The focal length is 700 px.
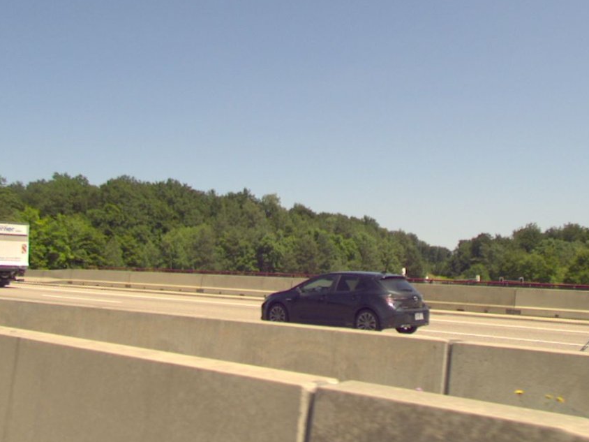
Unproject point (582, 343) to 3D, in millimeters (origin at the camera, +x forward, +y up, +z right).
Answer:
(16192, -2777, 6668)

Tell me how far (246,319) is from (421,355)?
8.17 m

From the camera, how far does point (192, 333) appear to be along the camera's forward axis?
51.3 feet

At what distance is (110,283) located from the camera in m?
39.6

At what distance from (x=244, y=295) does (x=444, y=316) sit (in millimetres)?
19402

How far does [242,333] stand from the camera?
53.1ft

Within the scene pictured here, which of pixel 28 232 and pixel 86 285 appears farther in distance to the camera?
pixel 86 285

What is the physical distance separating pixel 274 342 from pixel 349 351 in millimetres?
1853

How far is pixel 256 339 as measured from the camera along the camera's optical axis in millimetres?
14685

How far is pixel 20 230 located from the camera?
35483 millimetres

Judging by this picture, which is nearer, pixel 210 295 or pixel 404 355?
pixel 404 355

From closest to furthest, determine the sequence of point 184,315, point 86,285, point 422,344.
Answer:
point 422,344 < point 184,315 < point 86,285

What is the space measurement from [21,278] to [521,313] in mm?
30076

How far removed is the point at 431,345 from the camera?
1475cm

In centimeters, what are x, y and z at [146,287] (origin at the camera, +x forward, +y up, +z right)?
(3734, -347, -799)

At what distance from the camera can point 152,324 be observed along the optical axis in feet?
58.2

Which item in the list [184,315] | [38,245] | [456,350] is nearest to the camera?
[456,350]

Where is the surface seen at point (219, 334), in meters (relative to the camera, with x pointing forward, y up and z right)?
(15.33, -2.45, -1.67)

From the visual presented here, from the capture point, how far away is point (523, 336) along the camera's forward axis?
13.5 meters

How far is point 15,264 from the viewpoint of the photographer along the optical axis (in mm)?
35030

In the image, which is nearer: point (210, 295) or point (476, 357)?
point (476, 357)

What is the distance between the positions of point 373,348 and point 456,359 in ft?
5.90

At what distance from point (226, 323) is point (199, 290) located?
1640 centimetres
